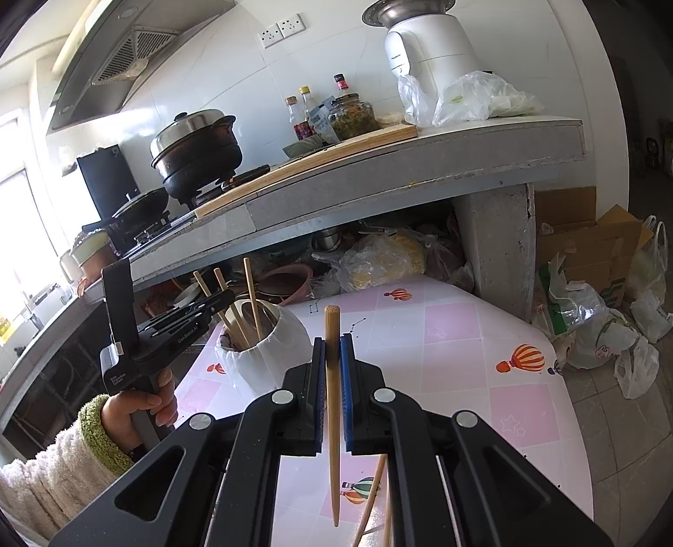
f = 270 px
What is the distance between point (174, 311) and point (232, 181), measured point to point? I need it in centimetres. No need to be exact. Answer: 33
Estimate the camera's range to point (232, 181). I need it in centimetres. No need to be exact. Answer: 50
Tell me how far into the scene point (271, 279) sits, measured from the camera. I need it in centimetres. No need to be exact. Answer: 86
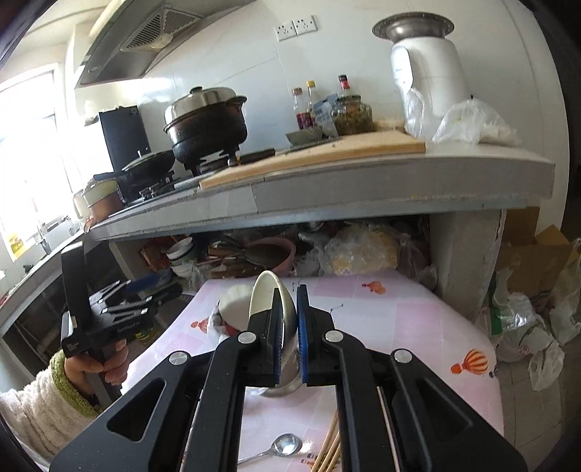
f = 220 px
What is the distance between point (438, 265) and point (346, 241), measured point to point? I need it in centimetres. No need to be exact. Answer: 26
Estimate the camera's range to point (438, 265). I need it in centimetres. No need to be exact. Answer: 49
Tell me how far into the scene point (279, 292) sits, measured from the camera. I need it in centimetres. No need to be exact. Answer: 11
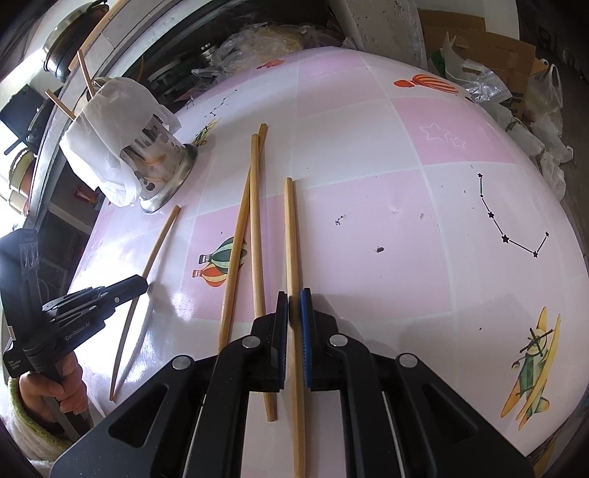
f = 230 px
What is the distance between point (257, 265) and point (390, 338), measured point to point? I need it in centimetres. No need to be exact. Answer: 9
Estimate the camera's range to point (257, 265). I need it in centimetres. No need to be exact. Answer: 15
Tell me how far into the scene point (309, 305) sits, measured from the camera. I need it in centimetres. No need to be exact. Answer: 11
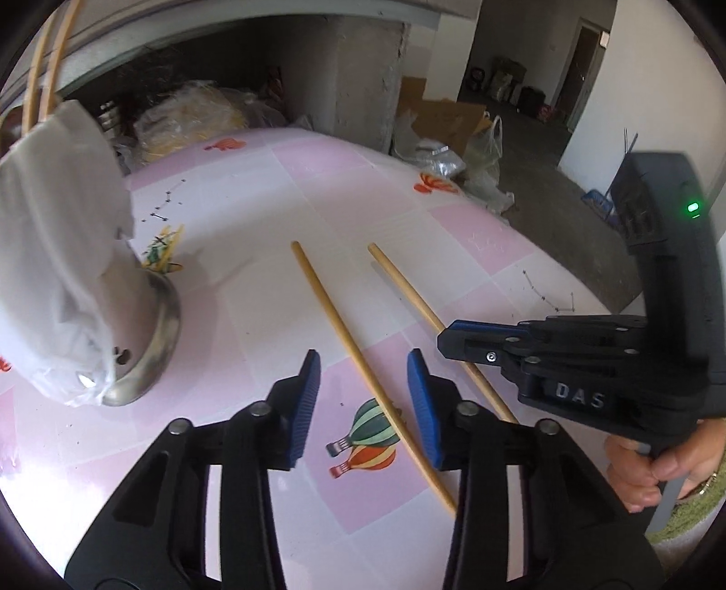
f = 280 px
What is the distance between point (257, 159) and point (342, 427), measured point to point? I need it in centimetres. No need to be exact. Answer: 31
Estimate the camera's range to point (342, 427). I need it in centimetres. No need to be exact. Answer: 15
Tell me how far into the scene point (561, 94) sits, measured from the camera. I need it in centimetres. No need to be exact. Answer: 271
